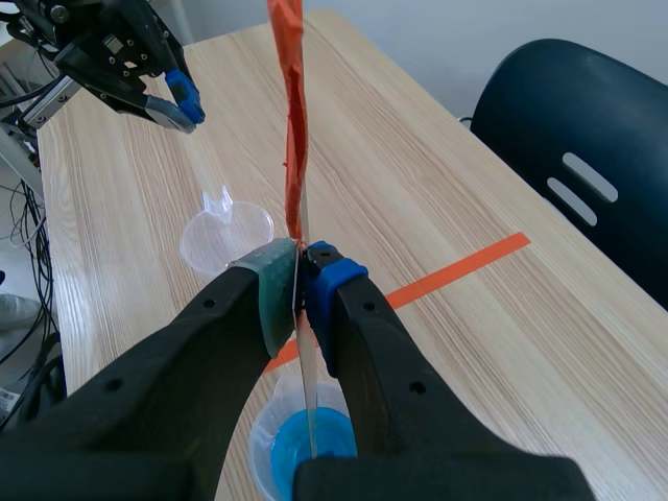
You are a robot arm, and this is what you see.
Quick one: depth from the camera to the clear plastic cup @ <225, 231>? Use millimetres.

455 mm

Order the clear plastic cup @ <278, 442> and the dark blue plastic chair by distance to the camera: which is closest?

the clear plastic cup

